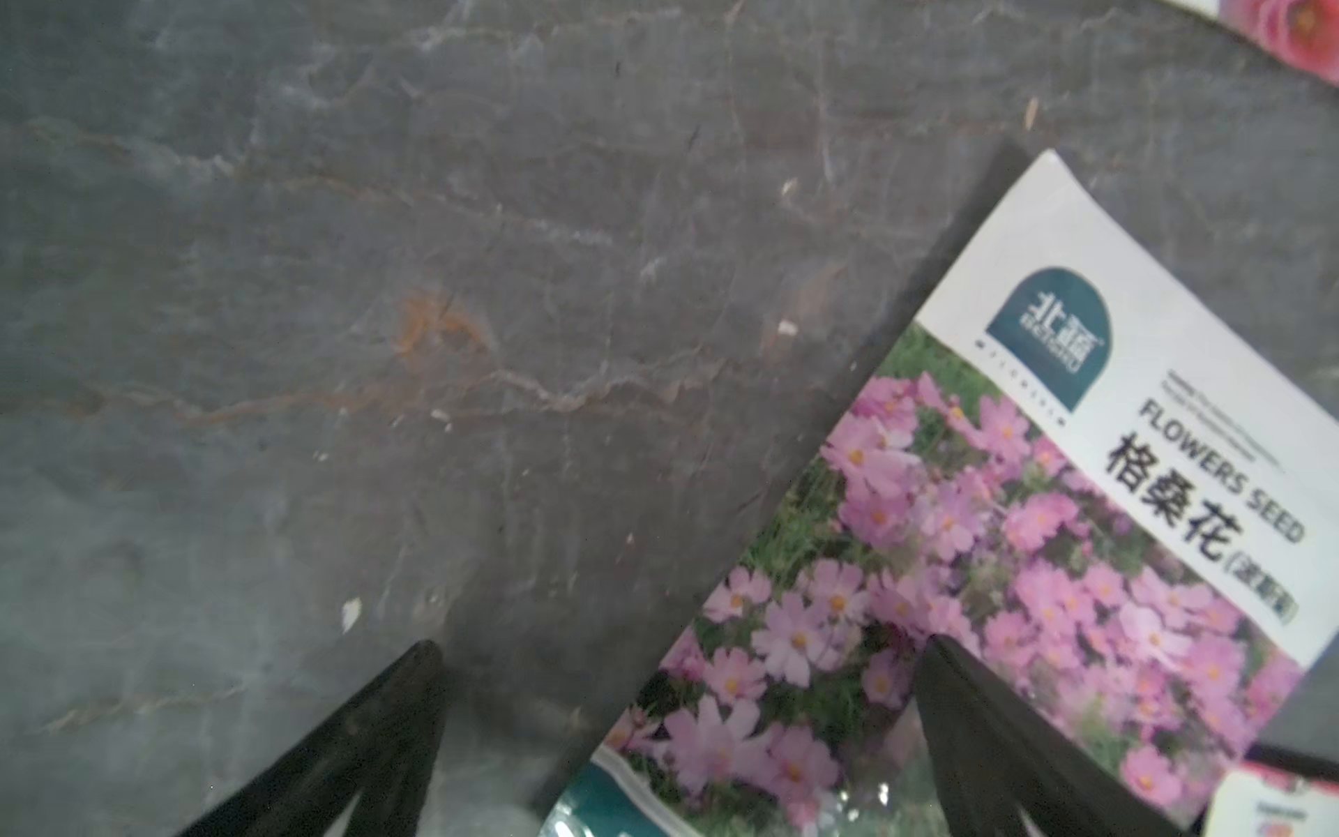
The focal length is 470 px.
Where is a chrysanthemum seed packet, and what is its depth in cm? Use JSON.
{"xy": [1067, 492], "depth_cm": 10.3}
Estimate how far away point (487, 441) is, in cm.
9.7
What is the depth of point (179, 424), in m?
0.094
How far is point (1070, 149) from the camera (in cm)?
10.2
